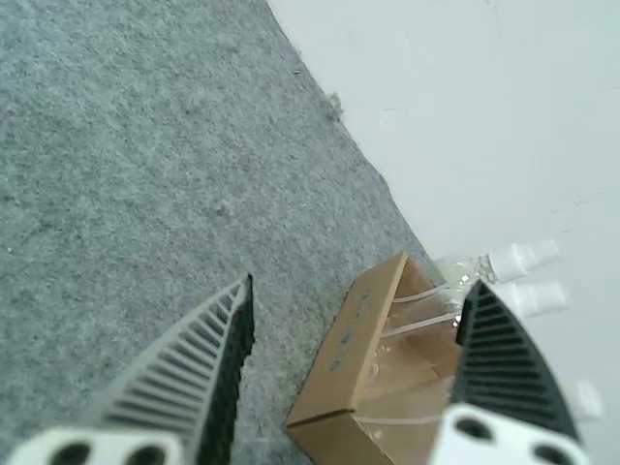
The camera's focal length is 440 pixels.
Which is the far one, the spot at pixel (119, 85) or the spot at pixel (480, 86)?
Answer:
The spot at pixel (480, 86).
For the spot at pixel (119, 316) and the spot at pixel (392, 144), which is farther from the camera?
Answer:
The spot at pixel (392, 144).
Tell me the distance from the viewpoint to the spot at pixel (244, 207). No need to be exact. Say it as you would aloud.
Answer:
Twenty-seven centimetres.
